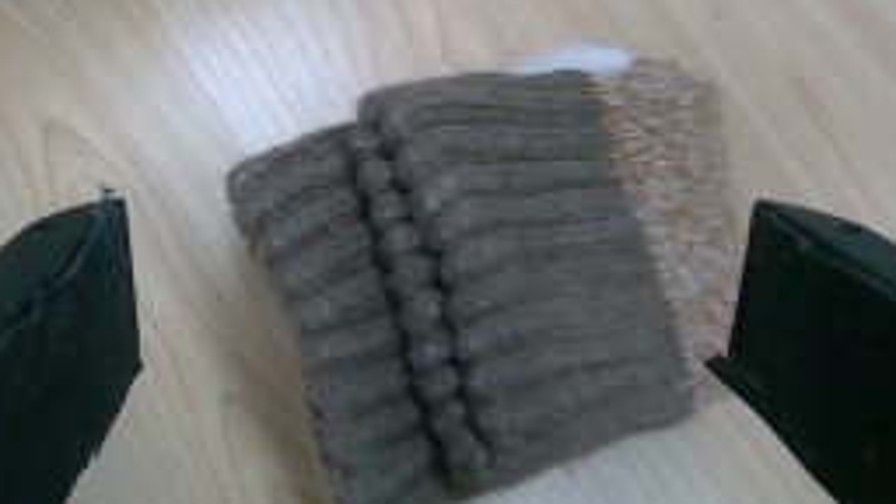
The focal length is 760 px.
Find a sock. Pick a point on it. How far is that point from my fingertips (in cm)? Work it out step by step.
Where the fingertips would meet: at (429, 232), depth ≈ 11.2 cm
Sock: at (488, 295), depth ≈ 14.7 cm
Forward = object depth − fingertip depth = 14.7 − 11.2 = 3.5 cm
Right of the fingertips ≈ 1.4 cm
Down from the fingertips ≈ 1.4 cm
Straight-line distance = √(forward² + right² + down²) = √(3.5² + 1.4² + 1.4²) = 4.0 cm
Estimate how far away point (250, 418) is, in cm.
21.6
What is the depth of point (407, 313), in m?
0.150
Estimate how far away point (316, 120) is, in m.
0.242
